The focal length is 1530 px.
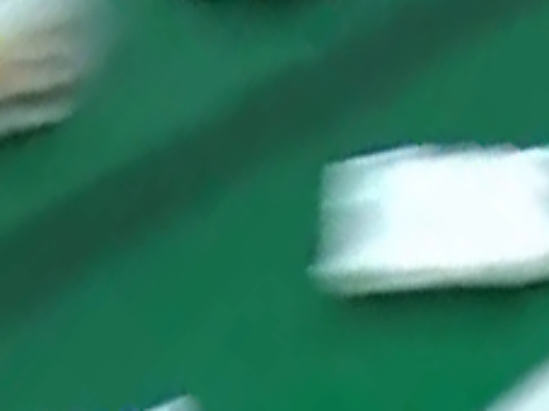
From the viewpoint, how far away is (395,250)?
21.00 inches

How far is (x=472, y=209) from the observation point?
54.4cm

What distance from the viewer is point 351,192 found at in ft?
1.821

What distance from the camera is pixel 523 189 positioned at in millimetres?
549
